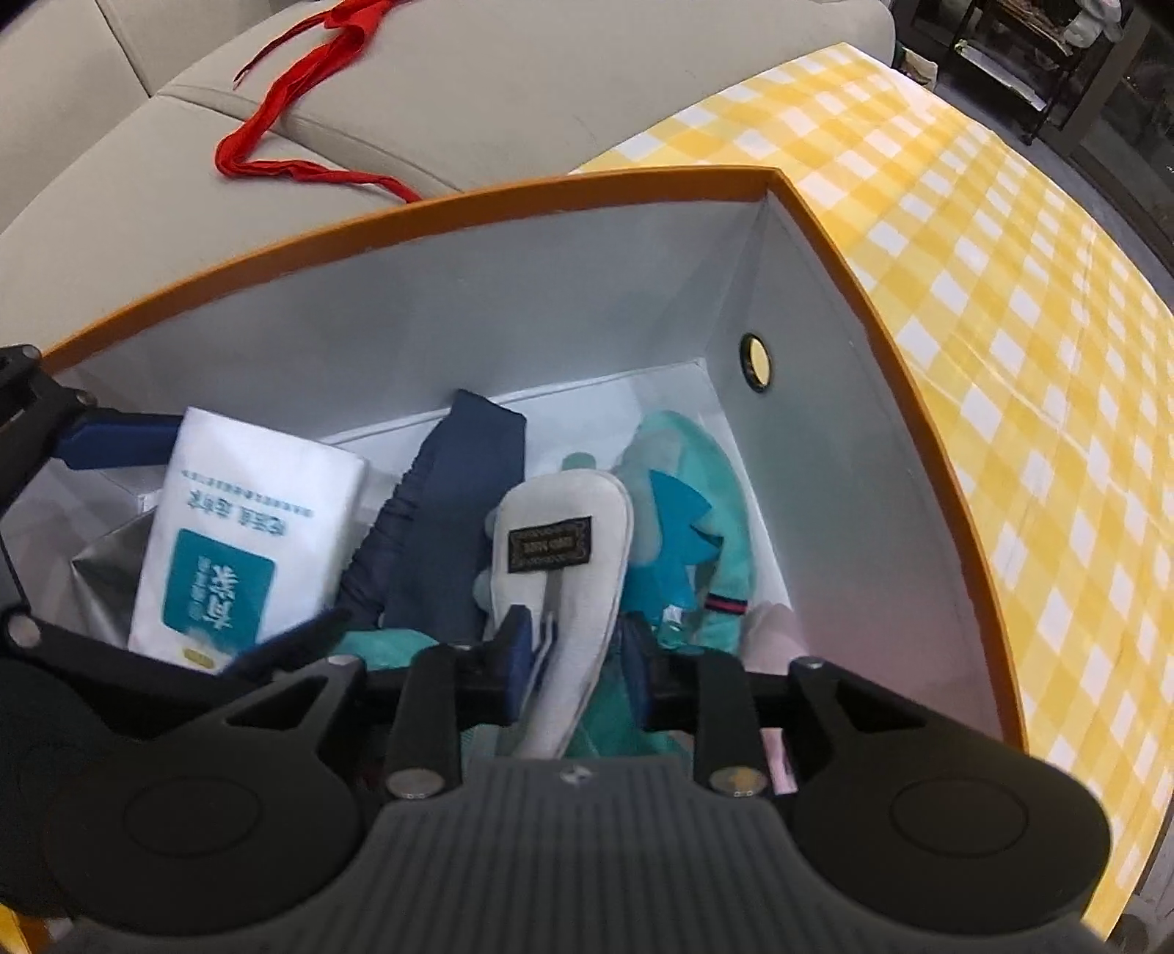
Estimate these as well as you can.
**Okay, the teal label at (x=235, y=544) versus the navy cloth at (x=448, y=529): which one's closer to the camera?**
The teal label.

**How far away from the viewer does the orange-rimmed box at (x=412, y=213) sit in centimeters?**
13 centimetres.

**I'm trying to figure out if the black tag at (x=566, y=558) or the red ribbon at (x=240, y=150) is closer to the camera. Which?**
The black tag.

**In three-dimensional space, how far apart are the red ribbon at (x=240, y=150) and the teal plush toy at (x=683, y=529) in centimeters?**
40 centimetres.

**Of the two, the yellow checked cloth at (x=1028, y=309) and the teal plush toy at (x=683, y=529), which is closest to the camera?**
The teal plush toy.

